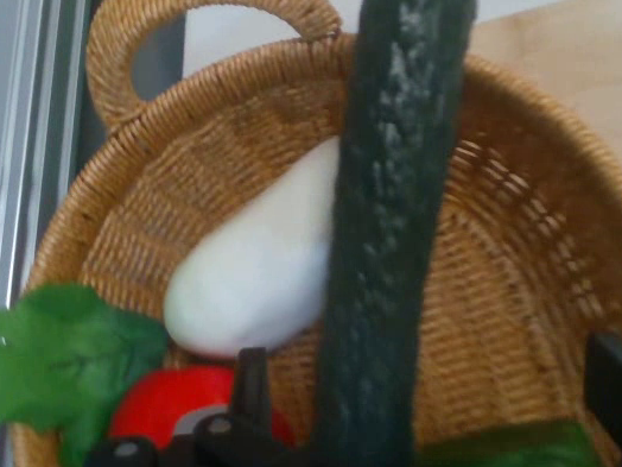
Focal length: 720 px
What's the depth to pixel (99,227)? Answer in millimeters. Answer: 323
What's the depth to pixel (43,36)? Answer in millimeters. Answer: 505
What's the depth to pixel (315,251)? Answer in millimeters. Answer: 291
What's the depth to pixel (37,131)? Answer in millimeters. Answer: 494
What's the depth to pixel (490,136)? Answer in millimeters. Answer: 295
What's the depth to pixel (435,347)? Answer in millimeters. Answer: 318
